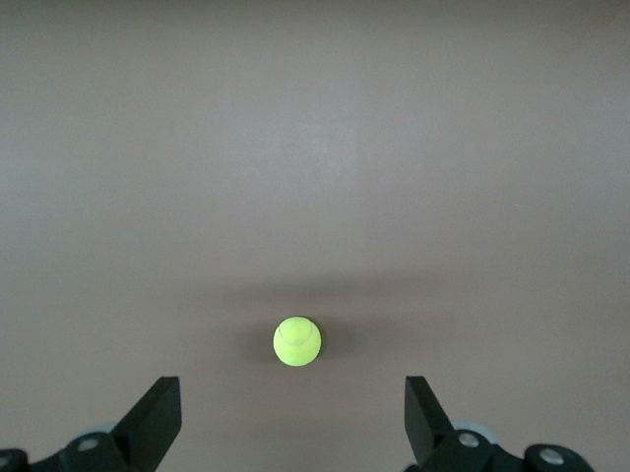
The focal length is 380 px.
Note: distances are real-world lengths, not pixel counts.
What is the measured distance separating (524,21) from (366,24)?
211 mm

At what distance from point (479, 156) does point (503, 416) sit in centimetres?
38.5

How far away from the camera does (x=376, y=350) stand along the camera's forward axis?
21.98 inches

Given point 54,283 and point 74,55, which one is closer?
point 74,55

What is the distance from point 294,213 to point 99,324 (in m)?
0.333

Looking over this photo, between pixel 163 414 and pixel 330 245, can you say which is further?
pixel 330 245

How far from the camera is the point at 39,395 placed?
57.3 cm

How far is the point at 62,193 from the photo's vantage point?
1.772 ft

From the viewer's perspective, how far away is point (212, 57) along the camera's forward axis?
20.37 inches

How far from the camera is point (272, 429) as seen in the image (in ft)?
1.882

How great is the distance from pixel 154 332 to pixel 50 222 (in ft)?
0.712

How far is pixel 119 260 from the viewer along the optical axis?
54.9 centimetres

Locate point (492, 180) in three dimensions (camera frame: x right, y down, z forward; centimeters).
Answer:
(24.4, -8.4, 53.0)

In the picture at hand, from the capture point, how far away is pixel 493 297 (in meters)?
0.548

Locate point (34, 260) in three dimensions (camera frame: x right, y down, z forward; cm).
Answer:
(-41.3, 2.9, 55.1)

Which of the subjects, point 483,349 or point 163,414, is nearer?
point 163,414

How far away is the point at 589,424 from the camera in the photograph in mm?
565

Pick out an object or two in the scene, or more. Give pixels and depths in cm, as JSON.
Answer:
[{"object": "tennis ball", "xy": [296, 340], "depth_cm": 49.5}]
